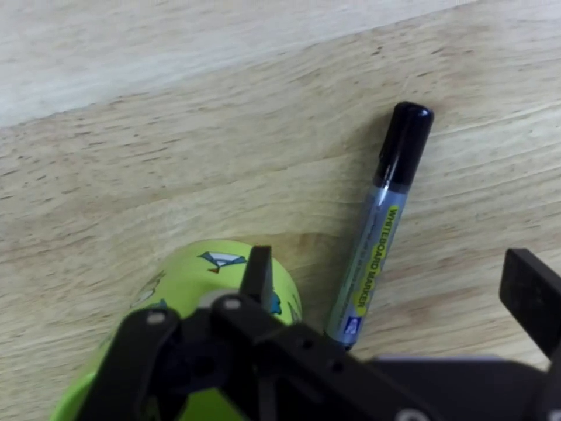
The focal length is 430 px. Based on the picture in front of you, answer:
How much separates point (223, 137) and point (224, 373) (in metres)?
0.12

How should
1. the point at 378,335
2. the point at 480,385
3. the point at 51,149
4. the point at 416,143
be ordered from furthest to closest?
the point at 378,335 → the point at 51,149 → the point at 416,143 → the point at 480,385

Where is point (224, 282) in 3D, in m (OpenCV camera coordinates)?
(-0.022, 0.029, 0.174)

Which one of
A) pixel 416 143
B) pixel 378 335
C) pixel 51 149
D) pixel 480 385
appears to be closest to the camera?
pixel 480 385

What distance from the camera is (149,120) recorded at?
0.20 meters

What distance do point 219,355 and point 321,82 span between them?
132 mm

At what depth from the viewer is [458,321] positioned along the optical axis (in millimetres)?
231

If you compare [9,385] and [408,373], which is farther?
[9,385]

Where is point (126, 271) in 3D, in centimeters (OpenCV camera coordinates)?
(-8.0, 3.2, 22.9)

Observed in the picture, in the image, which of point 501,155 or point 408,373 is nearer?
point 408,373

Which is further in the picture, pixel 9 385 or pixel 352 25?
pixel 9 385

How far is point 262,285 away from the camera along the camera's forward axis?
12.9 centimetres

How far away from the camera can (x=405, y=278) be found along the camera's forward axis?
22.5 centimetres

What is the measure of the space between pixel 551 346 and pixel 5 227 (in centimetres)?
24.3

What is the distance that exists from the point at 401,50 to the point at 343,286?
0.12m

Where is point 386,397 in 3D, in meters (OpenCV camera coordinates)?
(0.018, 0.032, 0.073)

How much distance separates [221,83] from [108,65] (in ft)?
0.17

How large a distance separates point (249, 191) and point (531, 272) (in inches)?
5.06

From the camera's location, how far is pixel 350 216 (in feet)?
0.71

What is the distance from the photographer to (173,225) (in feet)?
0.72

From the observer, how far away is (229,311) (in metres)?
0.11

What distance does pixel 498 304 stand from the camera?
0.23m

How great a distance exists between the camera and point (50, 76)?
201 millimetres
